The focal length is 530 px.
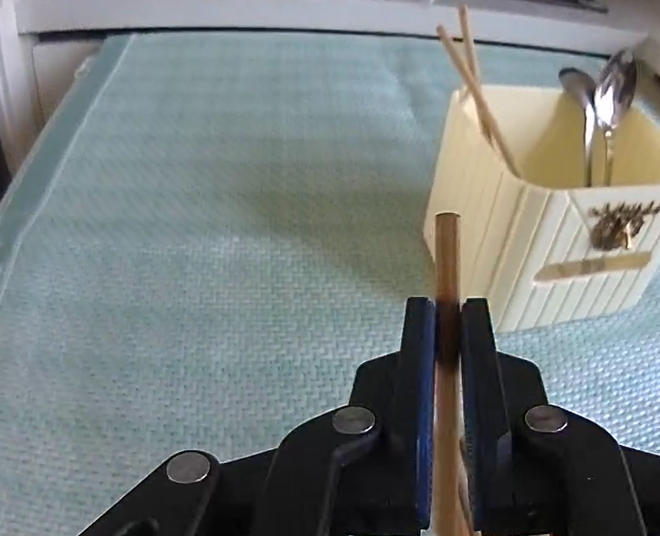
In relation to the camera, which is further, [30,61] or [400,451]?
[30,61]

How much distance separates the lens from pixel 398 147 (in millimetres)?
518

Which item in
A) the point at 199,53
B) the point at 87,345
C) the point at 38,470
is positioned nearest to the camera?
the point at 38,470

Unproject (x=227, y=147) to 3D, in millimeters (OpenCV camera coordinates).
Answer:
(-100, -110, 496)

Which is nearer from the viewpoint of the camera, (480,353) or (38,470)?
(480,353)

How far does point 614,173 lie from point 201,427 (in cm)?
34.3

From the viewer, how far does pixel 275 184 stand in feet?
1.51

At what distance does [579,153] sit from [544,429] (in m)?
0.35

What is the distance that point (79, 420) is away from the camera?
0.29 meters

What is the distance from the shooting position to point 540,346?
1.135ft

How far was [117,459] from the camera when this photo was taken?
0.906ft

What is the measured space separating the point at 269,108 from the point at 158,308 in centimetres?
28.1

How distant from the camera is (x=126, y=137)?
0.50 meters

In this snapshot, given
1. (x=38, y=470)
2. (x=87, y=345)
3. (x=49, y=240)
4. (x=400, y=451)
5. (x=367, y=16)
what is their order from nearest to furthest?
(x=400, y=451) → (x=38, y=470) → (x=87, y=345) → (x=49, y=240) → (x=367, y=16)

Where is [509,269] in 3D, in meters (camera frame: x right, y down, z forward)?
(0.107, 0.002, 0.311)

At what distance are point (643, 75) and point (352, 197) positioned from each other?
62.1 centimetres

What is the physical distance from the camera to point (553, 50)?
0.74 meters

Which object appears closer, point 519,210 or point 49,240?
point 519,210

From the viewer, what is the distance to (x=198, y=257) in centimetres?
39.1

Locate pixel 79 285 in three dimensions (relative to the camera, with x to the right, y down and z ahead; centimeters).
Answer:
(-18.4, 1.9, 36.3)

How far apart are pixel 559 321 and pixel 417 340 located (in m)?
0.29

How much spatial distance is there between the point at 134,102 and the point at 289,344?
355 millimetres

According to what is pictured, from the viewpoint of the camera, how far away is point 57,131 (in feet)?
1.64
